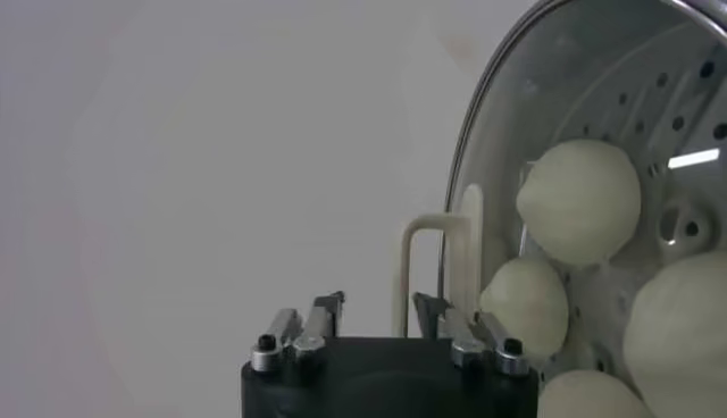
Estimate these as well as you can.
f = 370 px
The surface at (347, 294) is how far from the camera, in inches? 21.1
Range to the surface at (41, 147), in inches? 20.0
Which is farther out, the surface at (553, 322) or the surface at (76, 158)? surface at (76, 158)
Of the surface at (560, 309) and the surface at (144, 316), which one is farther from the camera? surface at (144, 316)
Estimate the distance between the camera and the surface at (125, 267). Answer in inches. 20.2
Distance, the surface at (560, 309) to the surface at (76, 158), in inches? 23.9
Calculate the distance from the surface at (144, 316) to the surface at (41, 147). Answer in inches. 10.7
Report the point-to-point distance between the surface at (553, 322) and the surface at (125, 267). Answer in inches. 20.9
